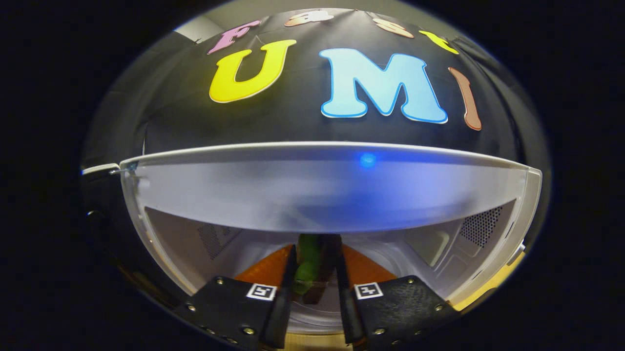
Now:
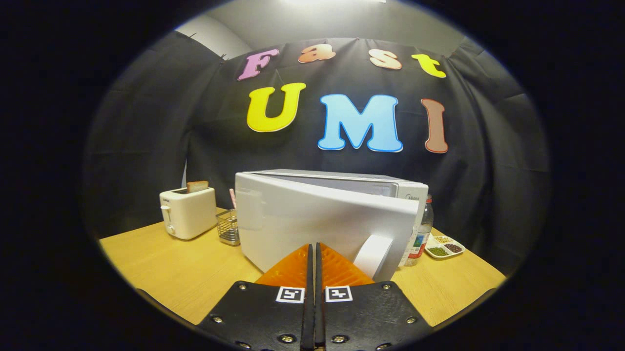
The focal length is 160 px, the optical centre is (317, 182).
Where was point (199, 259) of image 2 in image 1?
out of view
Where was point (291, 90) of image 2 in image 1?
[275, 47]
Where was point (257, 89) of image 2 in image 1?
[228, 56]
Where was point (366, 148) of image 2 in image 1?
[400, 116]
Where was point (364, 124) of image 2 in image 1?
[391, 83]
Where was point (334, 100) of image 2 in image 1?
[341, 54]
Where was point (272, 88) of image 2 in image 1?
[248, 51]
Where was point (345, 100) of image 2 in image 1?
[357, 54]
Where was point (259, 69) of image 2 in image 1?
[234, 39]
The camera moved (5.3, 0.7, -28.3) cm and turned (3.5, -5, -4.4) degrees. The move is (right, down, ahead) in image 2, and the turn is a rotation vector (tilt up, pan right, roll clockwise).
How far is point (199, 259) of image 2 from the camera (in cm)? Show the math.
Match in image 1: out of view, so can't triangulate
Depth by eye ≈ 27.7 cm
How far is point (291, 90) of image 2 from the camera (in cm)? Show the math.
Match in image 1: (275, 47)
Lens distortion: too large to triangulate
Depth by eye ≈ 65.5 cm
